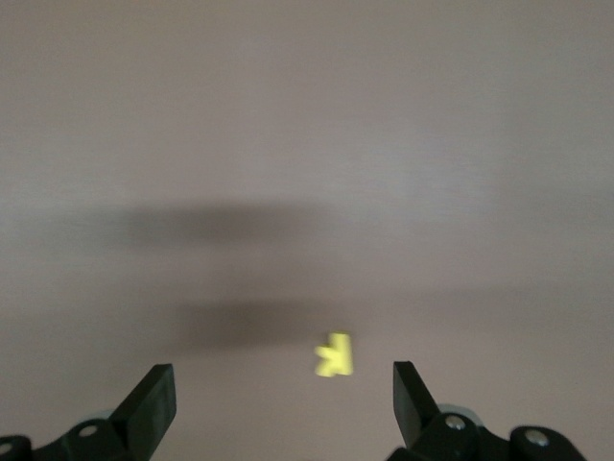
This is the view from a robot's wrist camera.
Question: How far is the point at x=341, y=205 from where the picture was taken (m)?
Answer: 0.289

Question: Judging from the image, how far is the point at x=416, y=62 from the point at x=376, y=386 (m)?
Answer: 0.257

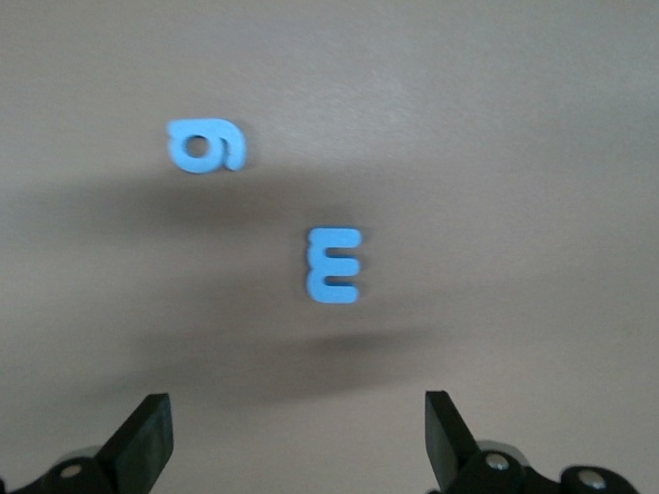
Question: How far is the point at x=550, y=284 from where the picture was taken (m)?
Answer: 0.230

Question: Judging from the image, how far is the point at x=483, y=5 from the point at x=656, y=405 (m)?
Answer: 0.242

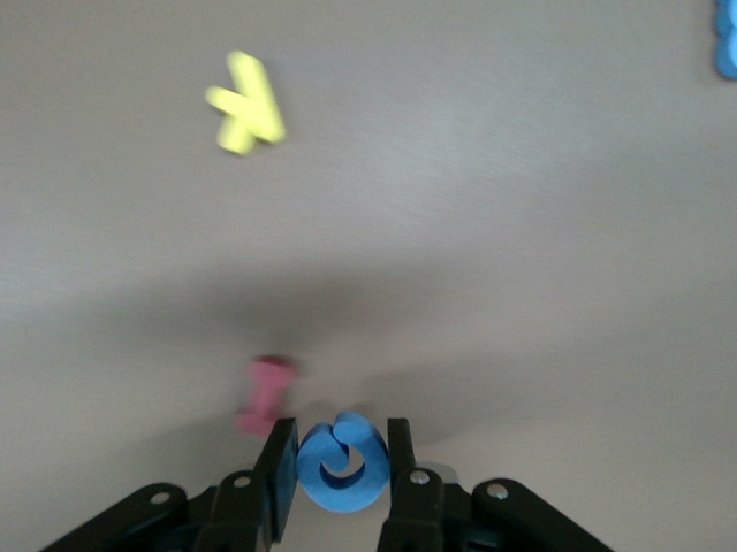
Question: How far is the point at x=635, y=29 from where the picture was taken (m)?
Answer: 0.165

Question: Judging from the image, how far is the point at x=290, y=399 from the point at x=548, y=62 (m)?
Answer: 0.165

